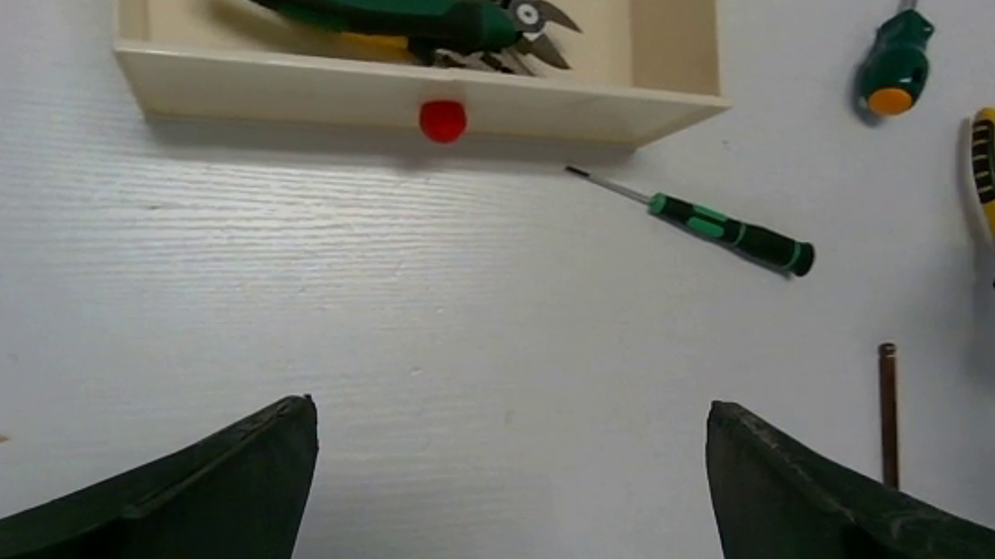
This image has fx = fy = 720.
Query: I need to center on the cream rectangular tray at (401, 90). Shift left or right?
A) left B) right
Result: A
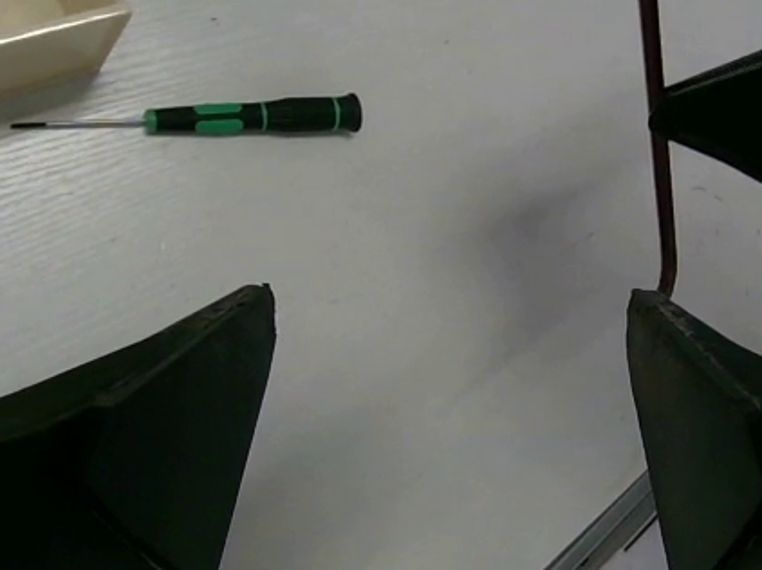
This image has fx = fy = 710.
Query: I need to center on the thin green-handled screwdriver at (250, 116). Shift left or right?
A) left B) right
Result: A
